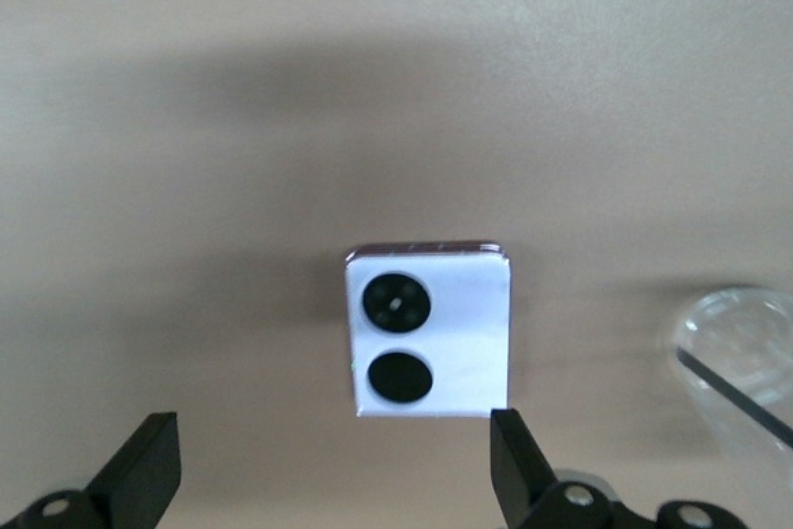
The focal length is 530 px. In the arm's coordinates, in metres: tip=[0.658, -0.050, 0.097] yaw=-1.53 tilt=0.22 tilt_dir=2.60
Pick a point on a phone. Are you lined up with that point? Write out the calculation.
Phone: at (428, 302)
Going straight down, the gripper lands at: (368, 295)
Gap right in the image ≈ 0.029 m
Gap up in the image ≈ -0.002 m
Image right, in the arm's axes = (cos(yaw), sin(yaw)) = (cos(-1.53), sin(-1.53)) = (0.041, -0.999)
Image up, in the arm's axes = (-sin(yaw), cos(yaw)) = (0.999, 0.041)
Move = gap right × image right + gap up × image up = 0.029 × (0.041, -0.999) + (-0.002) × (0.999, 0.041) = (-0.001, -0.029) m
New position = tip + move = (0.658, -0.050) + (-0.001, -0.029) = (0.657, -0.079) m
Length of the move = √((-0.001)² + (-0.029)²) = 0.029 m
Lined up (within 0.02 m)? 0.029 ≥ 0.02, so no
